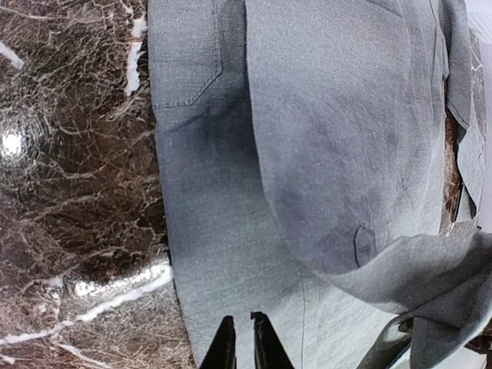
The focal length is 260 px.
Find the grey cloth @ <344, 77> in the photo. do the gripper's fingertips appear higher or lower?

Lower.

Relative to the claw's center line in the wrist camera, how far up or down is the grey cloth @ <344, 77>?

89 millimetres up.

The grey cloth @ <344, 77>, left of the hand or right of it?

Right.

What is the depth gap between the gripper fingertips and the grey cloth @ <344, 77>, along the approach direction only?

Roughly 105 millimetres.

